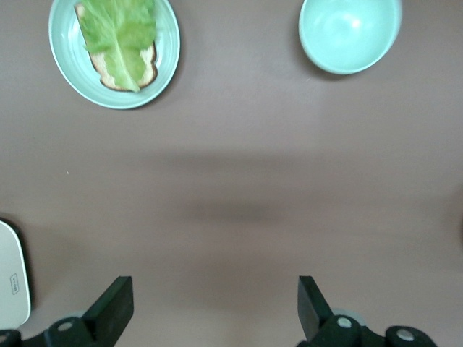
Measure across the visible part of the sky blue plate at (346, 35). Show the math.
Real size ≈ 13.2 cm
Opposite edges: (299, 37), (396, 37)
Size in the image = 396 - 299 = 97 px
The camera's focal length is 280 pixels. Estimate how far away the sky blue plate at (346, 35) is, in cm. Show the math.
Depth = focal length × real size / size in the image = 280 × 13.2 / 97 = 38.1 cm
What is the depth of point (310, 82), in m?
0.452
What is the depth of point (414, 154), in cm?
47.4
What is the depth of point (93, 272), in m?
0.546
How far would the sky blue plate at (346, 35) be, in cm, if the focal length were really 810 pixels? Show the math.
Depth = focal length × real size / size in the image = 810 × 13.2 / 97 = 110.2 cm
